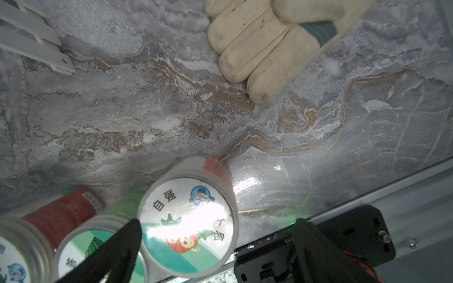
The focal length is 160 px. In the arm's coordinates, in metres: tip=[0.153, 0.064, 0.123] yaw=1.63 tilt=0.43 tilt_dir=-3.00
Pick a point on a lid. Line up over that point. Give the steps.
Lid: at (184, 211)
Spot straight below the gripper: (221, 212)
Offset right in the image ≈ -0.027 m
Offset up in the image ≈ -0.001 m
Image right, in the arm's axes = (cos(yaw), sin(yaw)) = (cos(1.63), sin(1.63)) = (-0.059, 0.998)
Image up, in the arm's axes = (-sin(yaw), cos(yaw)) = (-0.998, -0.059)
Move = offset right × image right + offset up × image up = -0.027 × (-0.059, 0.998) + (-0.001) × (-0.998, -0.059) = (0.003, -0.027) m
New position = tip + move = (0.153, 0.064) + (0.003, -0.027) = (0.156, 0.037) m
Length of the move = √(0.003² + (-0.027)²) = 0.027 m
Lined up to begin with (within 0.02 m)? 0.027 ≥ 0.02, so no
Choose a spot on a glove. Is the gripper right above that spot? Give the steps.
Glove: at (268, 36)
Spot straight below the gripper: (221, 212)
Offset right in the image ≈ 0.053 m
Offset up in the image ≈ 0.161 m
Image right, in the arm's axes = (cos(yaw), sin(yaw)) = (cos(1.63), sin(1.63)) = (-0.059, 0.998)
Image up, in the arm's axes = (-sin(yaw), cos(yaw)) = (-0.998, -0.059)
Move = offset right × image right + offset up × image up = 0.053 × (-0.059, 0.998) + 0.161 × (-0.998, -0.059) = (-0.164, 0.043) m
New position = tip + move = (0.153, 0.064) + (-0.164, 0.043) = (-0.011, 0.107) m
Length of the move = √((-0.164)² + 0.043²) = 0.170 m
Lined up (within 0.02 m)? 0.170 ≥ 0.02, so no
